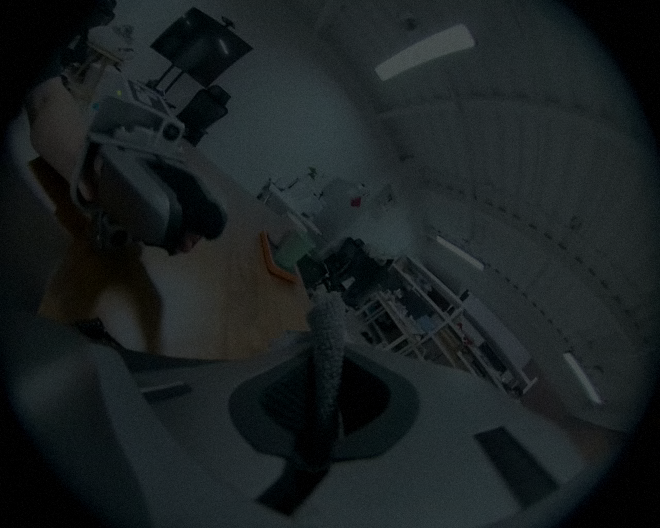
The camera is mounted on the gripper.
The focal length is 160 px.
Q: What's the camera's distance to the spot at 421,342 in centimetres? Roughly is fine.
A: The camera's distance to the spot at 421,342 comes out to 258 centimeters.
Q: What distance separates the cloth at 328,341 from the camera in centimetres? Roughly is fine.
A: The depth of the cloth at 328,341 is 8 centimeters.
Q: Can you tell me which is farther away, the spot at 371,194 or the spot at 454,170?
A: Between the spot at 371,194 and the spot at 454,170, the greater distance from the camera belongs to the spot at 371,194.
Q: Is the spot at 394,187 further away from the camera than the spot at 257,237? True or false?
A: true
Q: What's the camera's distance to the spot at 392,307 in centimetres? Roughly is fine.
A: The depth of the spot at 392,307 is 268 centimeters.
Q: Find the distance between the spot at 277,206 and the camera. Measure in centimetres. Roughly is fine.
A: The spot at 277,206 sits 150 centimeters from the camera.
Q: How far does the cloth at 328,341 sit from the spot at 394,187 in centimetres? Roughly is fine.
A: Measured point to point, the spot at 394,187 and the cloth at 328,341 are 331 centimeters apart.
